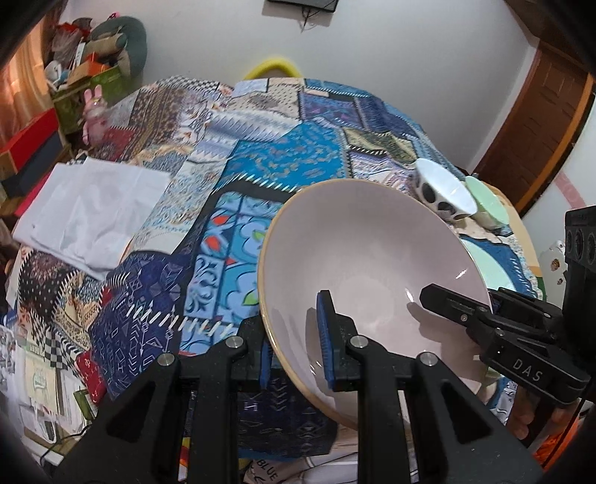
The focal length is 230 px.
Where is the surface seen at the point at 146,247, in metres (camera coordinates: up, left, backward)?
(-0.007, 0.165, -0.208)

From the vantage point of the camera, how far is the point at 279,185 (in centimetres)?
29.8

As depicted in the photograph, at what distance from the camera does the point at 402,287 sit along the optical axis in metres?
0.147

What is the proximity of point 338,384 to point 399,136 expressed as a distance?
25.92 inches

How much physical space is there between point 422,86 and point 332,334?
1.873 m

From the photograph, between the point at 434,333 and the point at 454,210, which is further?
the point at 454,210

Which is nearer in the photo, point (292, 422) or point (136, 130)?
point (292, 422)

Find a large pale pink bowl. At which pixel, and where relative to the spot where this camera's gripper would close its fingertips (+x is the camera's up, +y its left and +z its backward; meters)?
(365, 268), offset (0.016, -0.045, -0.017)

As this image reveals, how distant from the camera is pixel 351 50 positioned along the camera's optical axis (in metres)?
1.034

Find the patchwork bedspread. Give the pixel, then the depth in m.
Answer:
[261, 156], 0.315 m

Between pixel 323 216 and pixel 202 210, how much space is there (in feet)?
0.647

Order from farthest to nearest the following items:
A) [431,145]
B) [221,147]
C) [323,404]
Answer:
[431,145], [221,147], [323,404]

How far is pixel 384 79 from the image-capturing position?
3.956ft

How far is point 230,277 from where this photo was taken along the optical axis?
0.634 feet

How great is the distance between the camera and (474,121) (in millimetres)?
1423

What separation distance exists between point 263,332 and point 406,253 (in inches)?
4.61

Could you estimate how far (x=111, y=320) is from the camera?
15.4 cm

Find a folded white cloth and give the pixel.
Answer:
(89, 212)

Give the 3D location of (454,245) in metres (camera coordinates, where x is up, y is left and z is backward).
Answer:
(-0.004, -0.113, -0.138)

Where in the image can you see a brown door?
[536,126]

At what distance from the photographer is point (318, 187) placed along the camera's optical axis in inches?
4.91
